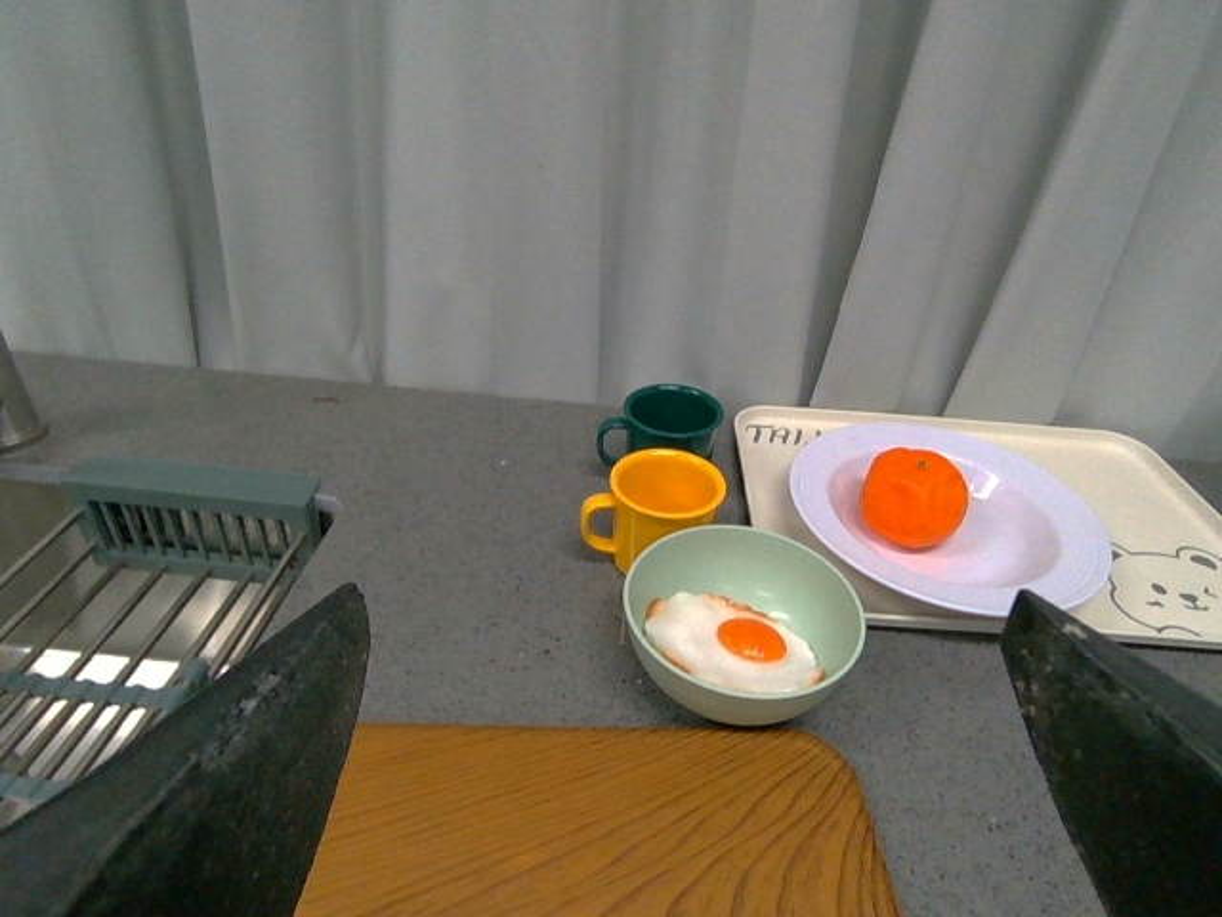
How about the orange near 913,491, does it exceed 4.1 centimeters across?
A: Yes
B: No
A
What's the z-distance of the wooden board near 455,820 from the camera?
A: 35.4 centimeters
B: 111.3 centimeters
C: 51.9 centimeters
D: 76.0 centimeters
A
